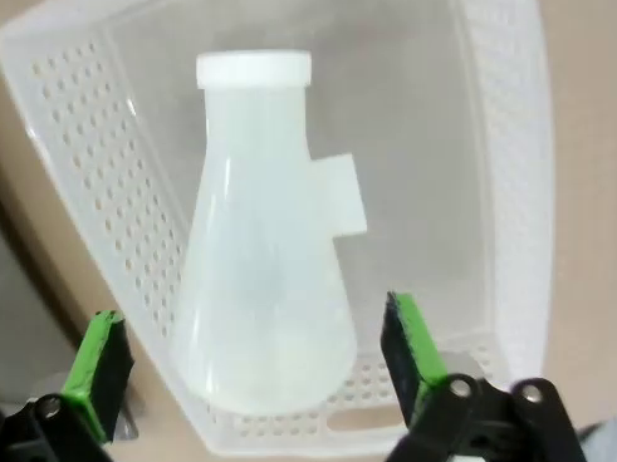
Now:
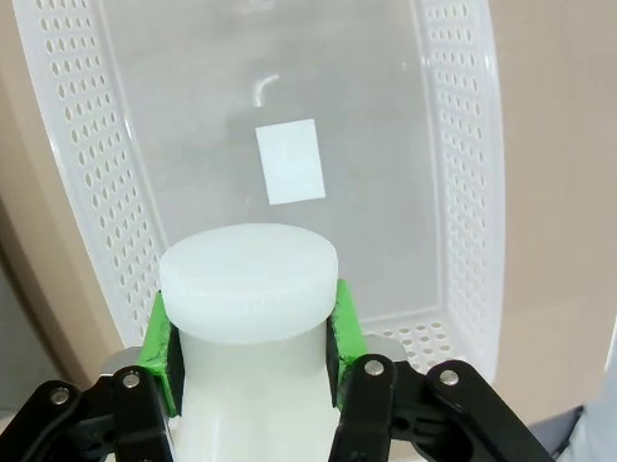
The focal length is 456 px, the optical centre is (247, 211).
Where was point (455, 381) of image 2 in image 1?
on the gripper
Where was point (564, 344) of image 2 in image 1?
[601, 363]
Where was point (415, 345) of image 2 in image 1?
hidden
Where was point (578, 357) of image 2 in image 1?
[614, 374]
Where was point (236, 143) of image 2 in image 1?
hidden
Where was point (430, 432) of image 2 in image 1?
on the gripper
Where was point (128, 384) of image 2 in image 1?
on the gripper
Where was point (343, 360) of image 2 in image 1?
on the gripper
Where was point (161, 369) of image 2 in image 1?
on the gripper
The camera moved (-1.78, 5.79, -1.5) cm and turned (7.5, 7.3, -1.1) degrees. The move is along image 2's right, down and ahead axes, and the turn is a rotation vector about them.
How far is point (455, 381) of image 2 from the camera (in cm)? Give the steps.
Match in image 1: it moves with the camera, so can't triangulate
Depth ≈ 9.5 cm
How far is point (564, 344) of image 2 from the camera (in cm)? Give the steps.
Match in image 1: (601, 363)
Lens distortion: too large to triangulate
Depth ≈ 32.2 cm
